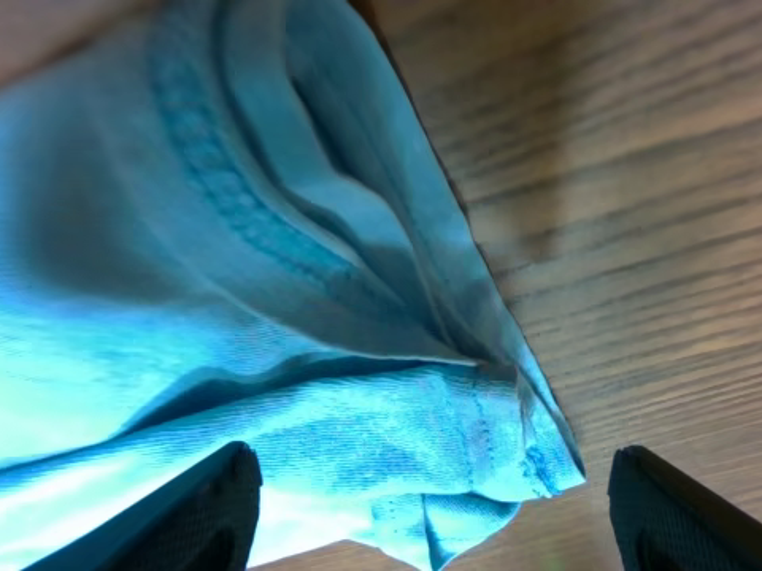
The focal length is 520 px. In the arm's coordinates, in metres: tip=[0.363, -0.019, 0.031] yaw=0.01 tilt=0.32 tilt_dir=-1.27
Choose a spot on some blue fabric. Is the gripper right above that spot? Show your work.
Blue fabric: at (305, 356)
Where the gripper would land: (424, 380)
Offset right in the image ~ -0.026 m
Offset up in the image ~ 0.003 m
Image right, in the arm's axes = (cos(yaw), sin(yaw)) = (cos(0.01), sin(0.01)) = (1.000, 0.010)
Image up, in the arm's axes = (-sin(yaw), cos(yaw)) = (-0.010, 1.000)
Move = offset right * image right + offset up * image up = -0.026 * (1.000, 0.010) + 0.003 * (-0.010, 1.000) = (-0.026, 0.003) m
Target = tip + move = (0.363, -0.019) + (-0.026, 0.003) = (0.337, -0.016) m
Length of the move = sqrt((-0.026)**2 + 0.003**2) = 0.026 m
Lined up (within 0.02 m)? 0.026 >= 0.02, so no
